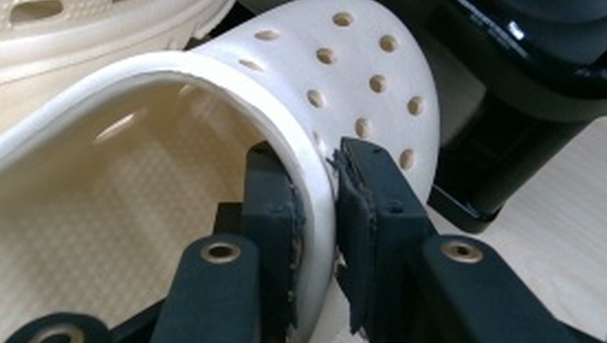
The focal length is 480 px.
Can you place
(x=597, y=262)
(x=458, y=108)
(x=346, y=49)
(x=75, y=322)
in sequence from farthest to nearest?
(x=458, y=108) > (x=597, y=262) > (x=346, y=49) > (x=75, y=322)

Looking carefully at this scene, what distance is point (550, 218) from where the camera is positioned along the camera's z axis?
0.29m

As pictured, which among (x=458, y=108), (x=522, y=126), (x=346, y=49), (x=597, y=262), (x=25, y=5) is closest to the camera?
(x=25, y=5)

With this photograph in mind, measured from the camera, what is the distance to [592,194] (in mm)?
312

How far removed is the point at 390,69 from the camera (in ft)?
0.54

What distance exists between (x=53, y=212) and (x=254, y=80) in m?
0.11

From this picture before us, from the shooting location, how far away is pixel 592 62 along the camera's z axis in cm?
18.7

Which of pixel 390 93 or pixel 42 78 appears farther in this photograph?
pixel 390 93

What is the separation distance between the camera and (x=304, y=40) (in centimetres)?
13.9

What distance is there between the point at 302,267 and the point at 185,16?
0.405 feet

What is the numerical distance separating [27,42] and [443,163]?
21.6 cm

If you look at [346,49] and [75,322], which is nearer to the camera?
[75,322]

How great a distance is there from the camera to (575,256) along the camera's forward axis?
0.28m

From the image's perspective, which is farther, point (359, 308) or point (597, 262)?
point (597, 262)

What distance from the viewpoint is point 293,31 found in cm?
14.0

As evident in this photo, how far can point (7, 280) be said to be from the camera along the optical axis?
15.0 centimetres

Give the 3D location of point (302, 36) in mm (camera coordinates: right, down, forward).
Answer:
(0, -40, 140)

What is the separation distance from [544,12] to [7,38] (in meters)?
0.20

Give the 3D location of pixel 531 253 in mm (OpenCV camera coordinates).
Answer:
(122, 44, 268)

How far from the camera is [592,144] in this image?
0.34 meters

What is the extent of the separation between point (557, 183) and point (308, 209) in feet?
0.88

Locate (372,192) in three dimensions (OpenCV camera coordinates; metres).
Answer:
(0.012, 0.004, 0.084)
